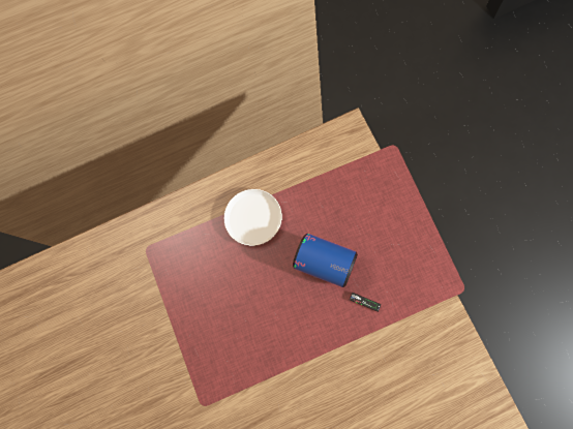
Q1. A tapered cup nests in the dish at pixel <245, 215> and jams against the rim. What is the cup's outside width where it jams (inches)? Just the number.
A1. 4.5

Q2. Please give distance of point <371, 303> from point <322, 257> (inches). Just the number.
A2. 5.6

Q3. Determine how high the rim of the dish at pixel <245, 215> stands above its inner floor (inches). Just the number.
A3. 0.6

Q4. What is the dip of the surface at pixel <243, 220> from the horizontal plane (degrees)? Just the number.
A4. 0

